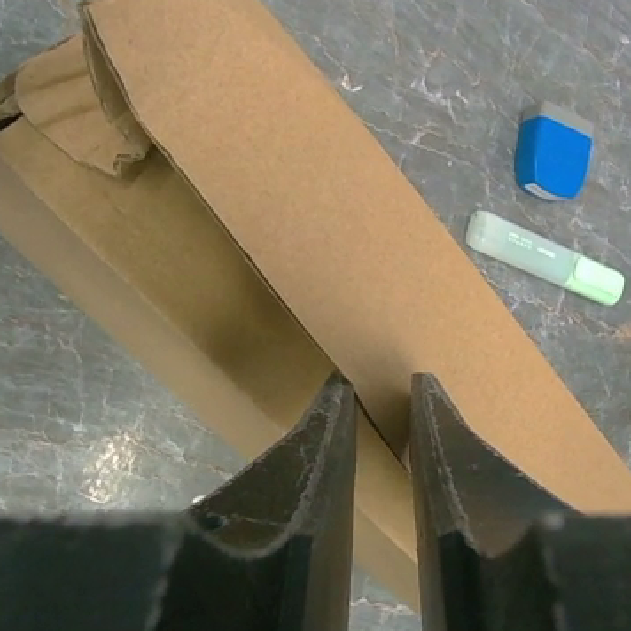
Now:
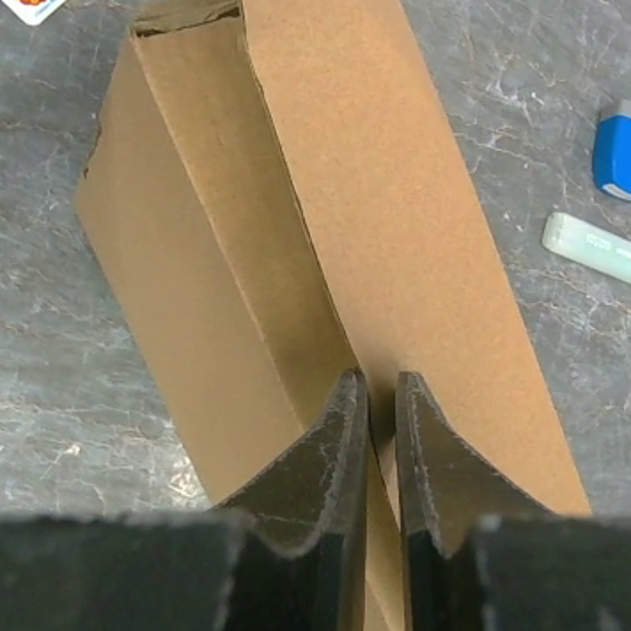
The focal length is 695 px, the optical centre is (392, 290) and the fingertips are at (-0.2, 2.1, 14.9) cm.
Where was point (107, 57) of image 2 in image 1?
[10, 37]
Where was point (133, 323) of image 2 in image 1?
[39, 321]
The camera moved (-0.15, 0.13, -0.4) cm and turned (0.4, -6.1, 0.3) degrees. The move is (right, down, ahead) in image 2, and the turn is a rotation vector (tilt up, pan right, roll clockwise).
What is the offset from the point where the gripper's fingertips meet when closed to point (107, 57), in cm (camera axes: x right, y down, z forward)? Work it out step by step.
In image 1: (10, 37)
Lens distortion: small
Corrected for the turn = (10, 37) rotated by (-0.4, 6.1, -0.3) degrees = (101, 57)
Parallax in x = 101 − 107 = -6 px, too small to triangulate
Estimated depth ≈ 31.4 cm
Right of the camera = (x − centre x) × depth / focal length = (107 − 392) × 31.4 / 695 = -12.9 cm
Down from the camera = (y − centre y) × depth / focal length = (57 − 290) × 31.4 / 695 = -10.5 cm
Offset = (right, down, depth) − fingertips = (-12.9, -10.5, 31.4) − (-0.2, 2.1, 14.9) = (-12.7, -12.6, 16.5) cm
If I closed now, would that point be between the fingertips? no
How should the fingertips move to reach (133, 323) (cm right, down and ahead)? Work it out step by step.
In image 1: (39, 321)
Lens distortion: small
Corrected for the turn = (39, 321) rotated by (-0.4, 6.1, -0.3) degrees = (128, 326)
Parallax in x = 128 − 133 = -5 px, too small to triangulate
Estimated depth ≈ 28.9 cm
Right of the camera = (x − centre x) × depth / focal length = (133 − 392) × 28.9 / 695 = -10.8 cm
Down from the camera = (y − centre y) × depth / focal length = (323 − 290) × 28.9 / 695 = 1.4 cm
Offset = (right, down, depth) − fingertips = (-10.8, 1.4, 28.9) − (-0.2, 2.1, 14.9) = (-10.6, -0.7, 14.0) cm
If I closed now, would that point be between the fingertips? no
